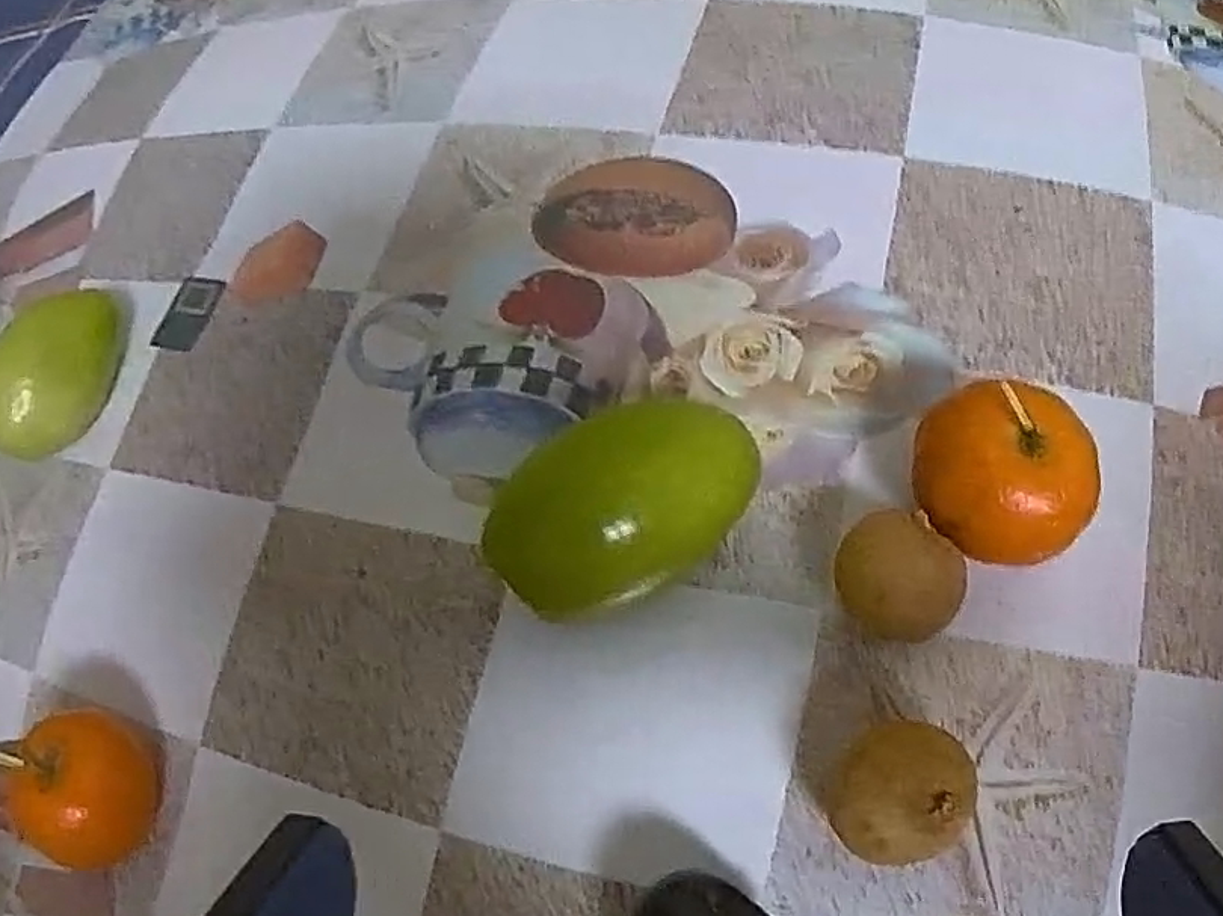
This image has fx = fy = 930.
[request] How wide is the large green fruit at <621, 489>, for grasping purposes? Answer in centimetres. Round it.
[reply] 3 cm.
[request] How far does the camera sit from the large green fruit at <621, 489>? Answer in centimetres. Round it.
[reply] 17 cm.
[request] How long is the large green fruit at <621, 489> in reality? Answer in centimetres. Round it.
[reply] 6 cm.
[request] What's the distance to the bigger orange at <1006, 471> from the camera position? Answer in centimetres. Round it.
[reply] 16 cm.
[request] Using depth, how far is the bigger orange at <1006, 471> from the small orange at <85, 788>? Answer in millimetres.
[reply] 199 mm.
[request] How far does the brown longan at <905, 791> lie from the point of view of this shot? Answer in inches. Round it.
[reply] 6 in.
